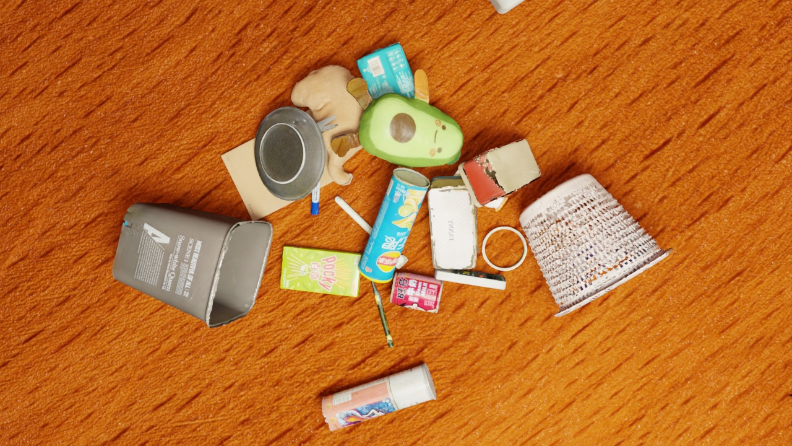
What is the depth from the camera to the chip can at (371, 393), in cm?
110.4
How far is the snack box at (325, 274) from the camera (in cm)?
112.6
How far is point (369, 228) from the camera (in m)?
1.110
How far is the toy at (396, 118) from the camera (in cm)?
103.6
